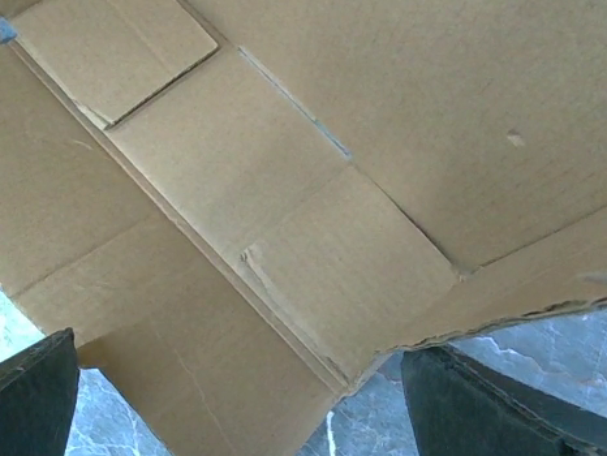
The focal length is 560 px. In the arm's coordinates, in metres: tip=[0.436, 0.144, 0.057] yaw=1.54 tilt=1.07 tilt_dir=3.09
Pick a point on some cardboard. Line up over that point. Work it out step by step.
Cardboard: at (287, 171)
Where the gripper would land: (235, 349)
Error right in the picture ≈ 0.018 m
Error up in the picture ≈ 0.063 m
Picture right, in the arm's axes = (cos(yaw), sin(yaw)) = (cos(1.54), sin(1.54)) = (0.031, 1.000)
Picture up, in the arm's axes = (-sin(yaw), cos(yaw)) = (-1.000, 0.031)
Move = error right · picture right + error up · picture up = 0.018 · (0.031, 1.000) + 0.063 · (-1.000, 0.031) = (-0.062, 0.020) m
Goal = tip + move = (0.436, 0.144) + (-0.062, 0.020) = (0.374, 0.164) m
Distance to move = √((-0.062)² + 0.020²) = 0.065 m
Lined up already (within 0.02 m)? 0.065 ≥ 0.02, so no
